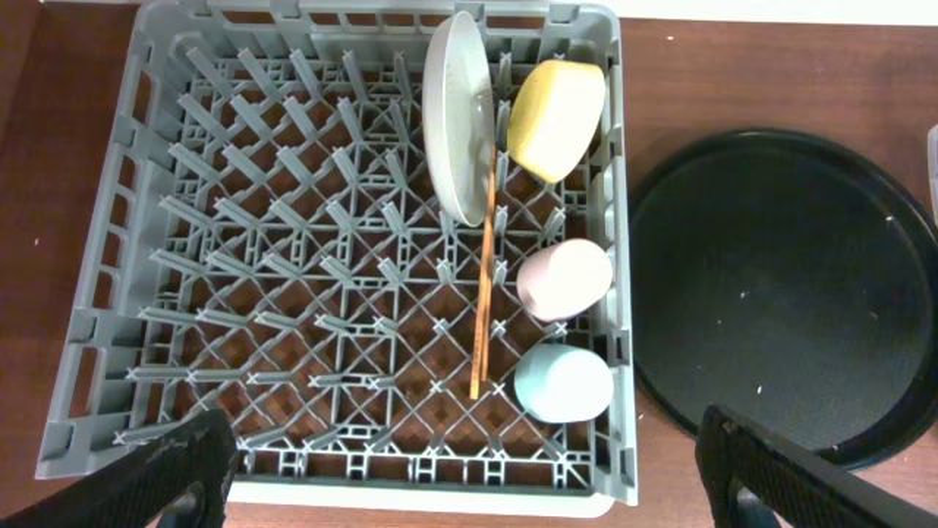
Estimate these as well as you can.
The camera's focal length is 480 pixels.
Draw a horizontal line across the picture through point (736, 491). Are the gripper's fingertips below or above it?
In the picture, the gripper's fingertips are above point (736, 491).
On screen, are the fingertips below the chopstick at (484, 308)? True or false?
True.
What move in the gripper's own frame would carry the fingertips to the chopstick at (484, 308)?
You'd move 0.6in to the right, 7.0in down and 13.4in forward.
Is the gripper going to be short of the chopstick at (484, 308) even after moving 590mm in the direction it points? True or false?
False.
